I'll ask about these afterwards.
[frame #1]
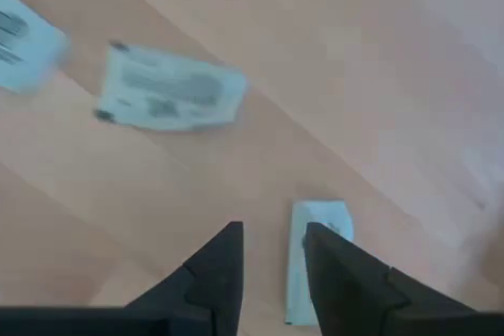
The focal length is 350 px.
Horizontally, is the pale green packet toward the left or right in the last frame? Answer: Left
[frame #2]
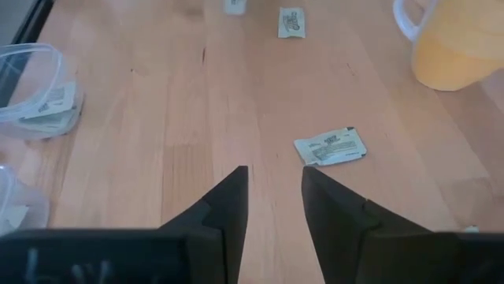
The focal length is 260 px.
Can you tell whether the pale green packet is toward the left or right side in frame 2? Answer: Right
